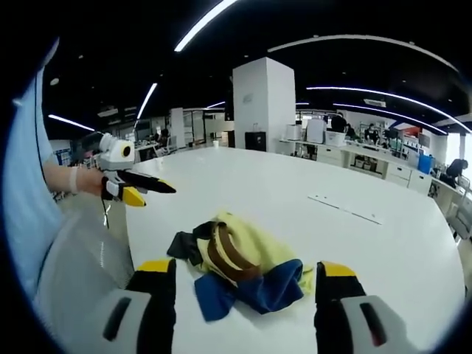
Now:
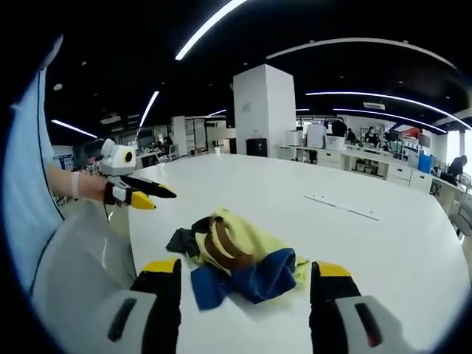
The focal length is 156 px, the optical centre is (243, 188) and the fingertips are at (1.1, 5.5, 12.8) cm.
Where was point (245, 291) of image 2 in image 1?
[252, 302]
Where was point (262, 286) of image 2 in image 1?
[269, 298]
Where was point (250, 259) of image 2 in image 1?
[257, 270]
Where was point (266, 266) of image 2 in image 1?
[274, 278]
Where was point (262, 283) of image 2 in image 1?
[269, 295]
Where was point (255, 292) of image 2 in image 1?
[263, 304]
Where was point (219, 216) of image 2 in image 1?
[222, 221]
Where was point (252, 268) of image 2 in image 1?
[260, 280]
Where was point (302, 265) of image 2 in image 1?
[308, 273]
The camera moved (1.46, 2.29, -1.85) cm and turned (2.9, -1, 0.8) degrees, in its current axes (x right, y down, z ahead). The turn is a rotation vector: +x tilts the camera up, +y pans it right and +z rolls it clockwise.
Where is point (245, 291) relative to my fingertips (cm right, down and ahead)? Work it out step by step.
Match in image 1: (252, 302)
Lens distortion: too large to triangulate
Depth by eye: about 19.2 cm
Right of the camera: about 0.4 cm
Down from the camera: about 15.0 cm
From the fingertips = (right, down, depth) - fingertips = (0.4, 15.0, 19.2) - (1.1, 5.5, 12.8) = (-0.7, 9.5, 6.4) cm
Between the fingers? no
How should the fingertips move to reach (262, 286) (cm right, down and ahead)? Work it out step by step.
Match in image 1: (269, 298)
Lens distortion: too large to triangulate
Depth by eye: about 18.3 cm
Right of the camera: about 2.6 cm
Down from the camera: about 13.4 cm
From the fingertips = (right, down, depth) - fingertips = (2.6, 13.4, 18.3) - (1.1, 5.5, 12.8) = (1.5, 7.9, 5.5) cm
Between the fingers? no
